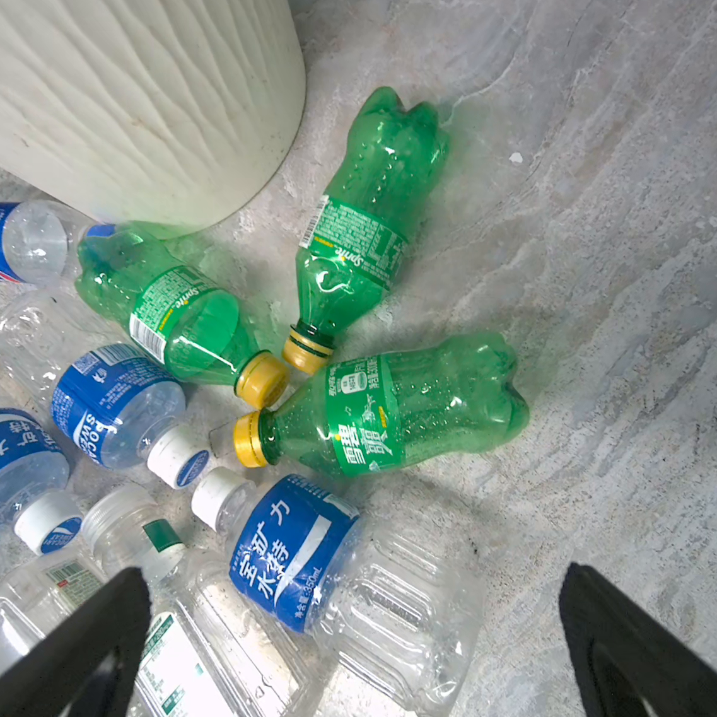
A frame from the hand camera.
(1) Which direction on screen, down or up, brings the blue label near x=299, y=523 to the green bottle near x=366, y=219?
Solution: Up.
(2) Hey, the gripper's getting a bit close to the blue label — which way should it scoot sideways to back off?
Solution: Right.
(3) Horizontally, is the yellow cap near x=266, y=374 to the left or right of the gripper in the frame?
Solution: Left.
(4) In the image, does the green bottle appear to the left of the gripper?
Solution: No.
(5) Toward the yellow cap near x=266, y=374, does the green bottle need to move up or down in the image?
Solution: Down.
